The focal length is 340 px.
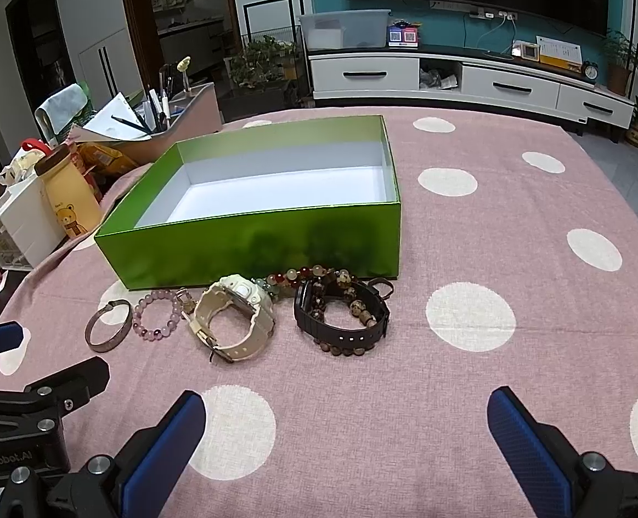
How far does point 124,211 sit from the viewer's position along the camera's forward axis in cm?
31.4

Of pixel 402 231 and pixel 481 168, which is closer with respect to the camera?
pixel 402 231

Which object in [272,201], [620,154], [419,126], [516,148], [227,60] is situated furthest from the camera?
[227,60]

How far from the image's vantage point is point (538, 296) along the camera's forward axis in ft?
0.79

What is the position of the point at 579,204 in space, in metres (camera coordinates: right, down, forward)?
(0.326, -0.080, 0.331)

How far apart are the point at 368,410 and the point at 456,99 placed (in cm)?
191.9

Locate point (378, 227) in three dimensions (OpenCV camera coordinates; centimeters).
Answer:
(4.2, -2.3, 24.2)

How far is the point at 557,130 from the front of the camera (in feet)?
1.68

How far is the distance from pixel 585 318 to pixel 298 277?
0.24 metres

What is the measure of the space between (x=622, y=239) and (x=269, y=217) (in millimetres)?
391

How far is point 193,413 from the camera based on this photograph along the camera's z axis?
0.315 ft

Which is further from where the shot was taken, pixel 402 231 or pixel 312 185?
pixel 312 185

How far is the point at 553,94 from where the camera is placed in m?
1.43

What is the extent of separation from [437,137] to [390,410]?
1.432 feet

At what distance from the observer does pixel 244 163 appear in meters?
0.43

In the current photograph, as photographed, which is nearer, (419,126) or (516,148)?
(516,148)

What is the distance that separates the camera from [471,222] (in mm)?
322

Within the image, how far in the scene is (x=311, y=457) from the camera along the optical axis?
0.18 metres

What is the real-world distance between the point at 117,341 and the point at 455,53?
76.86 inches

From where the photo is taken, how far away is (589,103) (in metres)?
1.38

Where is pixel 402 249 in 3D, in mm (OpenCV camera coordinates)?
(76, -9, 305)

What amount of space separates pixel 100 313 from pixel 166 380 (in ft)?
0.44

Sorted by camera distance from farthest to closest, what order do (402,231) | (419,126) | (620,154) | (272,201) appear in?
(620,154) > (419,126) > (272,201) > (402,231)
